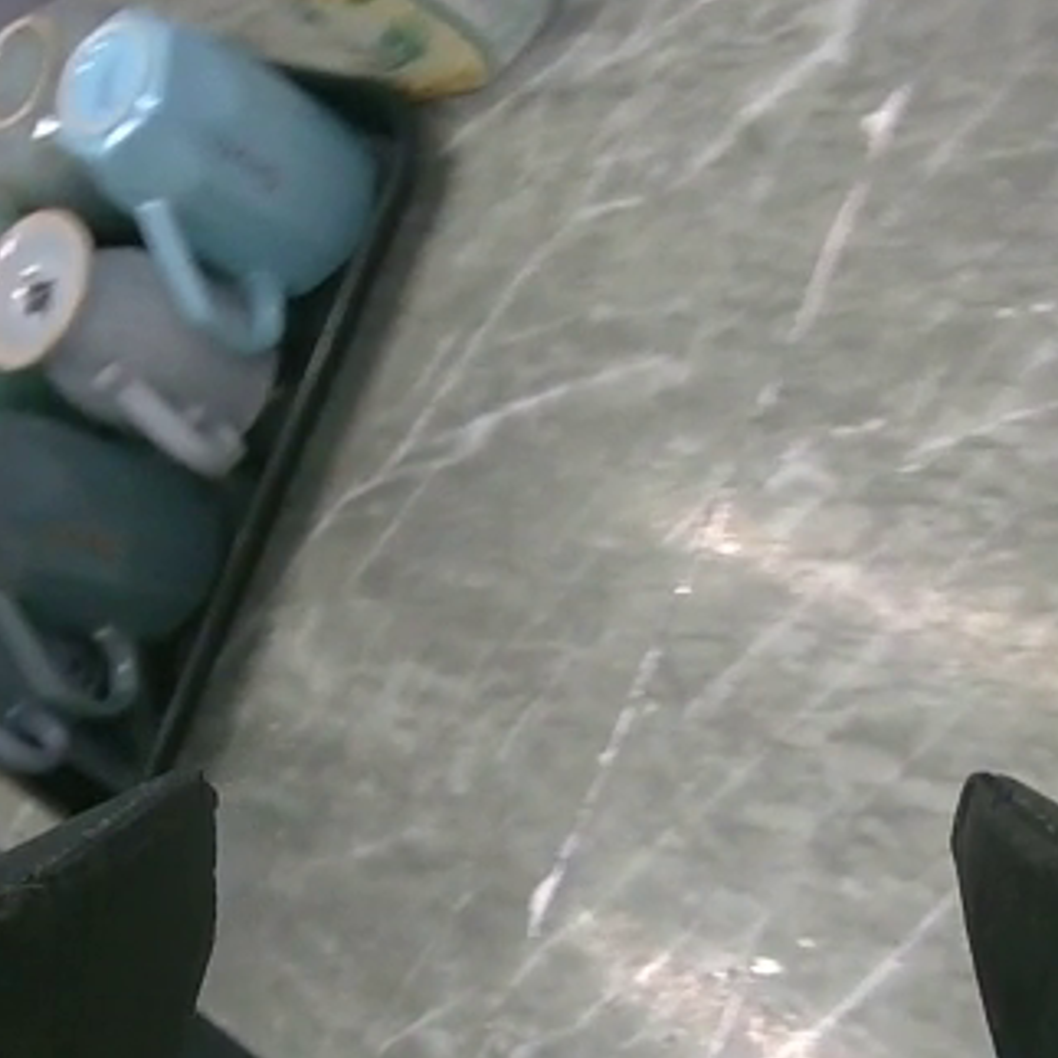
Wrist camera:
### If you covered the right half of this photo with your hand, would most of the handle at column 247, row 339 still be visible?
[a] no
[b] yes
b

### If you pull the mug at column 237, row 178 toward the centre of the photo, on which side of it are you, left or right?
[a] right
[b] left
a

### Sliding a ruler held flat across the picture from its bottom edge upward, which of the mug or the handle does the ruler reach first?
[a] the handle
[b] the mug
a

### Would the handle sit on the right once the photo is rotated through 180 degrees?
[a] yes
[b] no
a

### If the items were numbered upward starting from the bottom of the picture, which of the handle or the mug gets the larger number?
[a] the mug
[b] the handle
a

